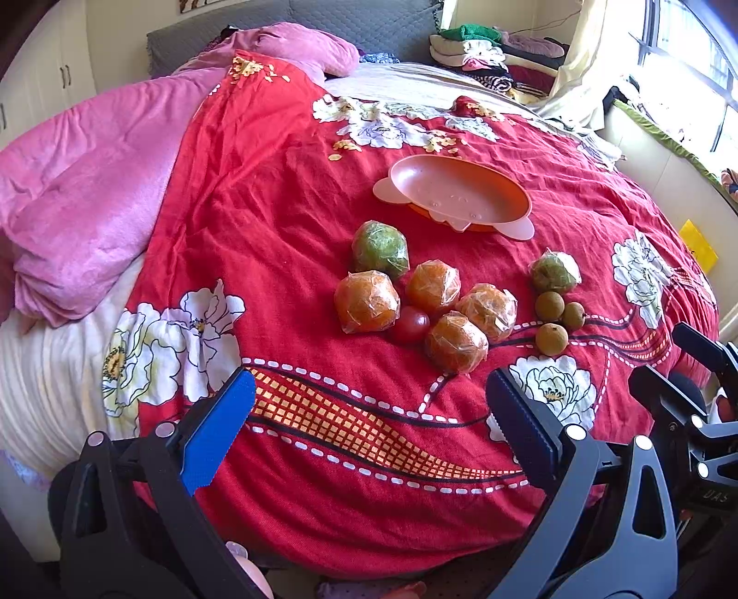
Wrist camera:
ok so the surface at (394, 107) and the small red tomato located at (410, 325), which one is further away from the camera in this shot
the surface at (394, 107)
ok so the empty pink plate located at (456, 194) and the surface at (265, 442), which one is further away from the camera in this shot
the empty pink plate located at (456, 194)
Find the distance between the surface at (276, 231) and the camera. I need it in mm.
~266 millimeters
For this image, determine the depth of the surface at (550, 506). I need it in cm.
~3.8 centimeters
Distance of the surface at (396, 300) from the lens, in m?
~0.181 meters
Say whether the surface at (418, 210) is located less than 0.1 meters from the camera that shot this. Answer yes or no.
no
